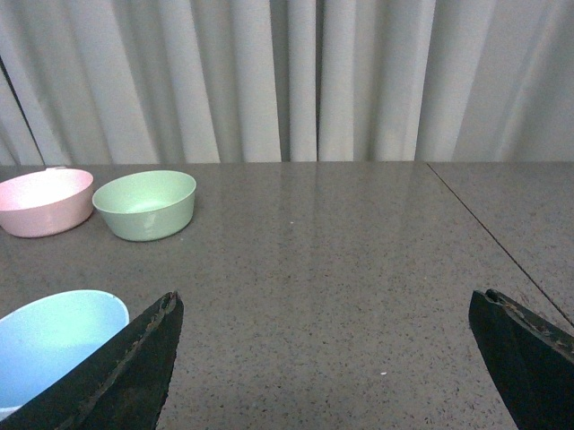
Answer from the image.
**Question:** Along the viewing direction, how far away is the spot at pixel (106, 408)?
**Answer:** 6.5 cm

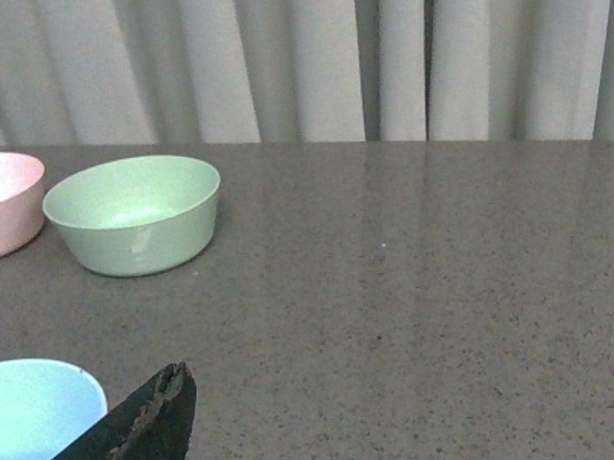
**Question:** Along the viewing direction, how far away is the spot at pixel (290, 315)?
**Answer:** 37.6 cm

